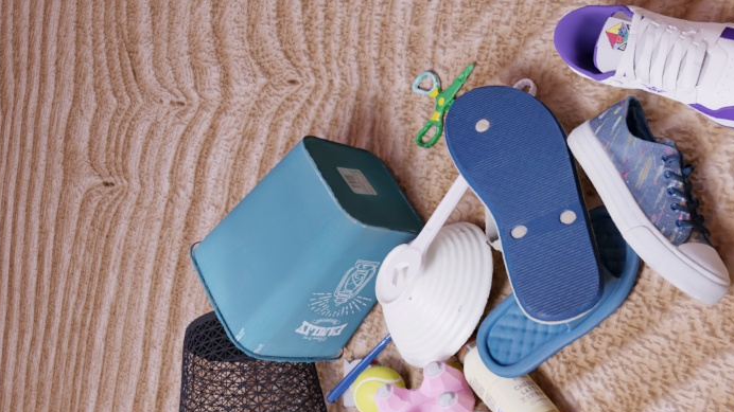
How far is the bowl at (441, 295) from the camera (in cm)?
110.1
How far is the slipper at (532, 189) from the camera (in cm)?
98.0
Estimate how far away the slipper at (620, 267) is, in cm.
97.9
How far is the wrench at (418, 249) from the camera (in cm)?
106.3
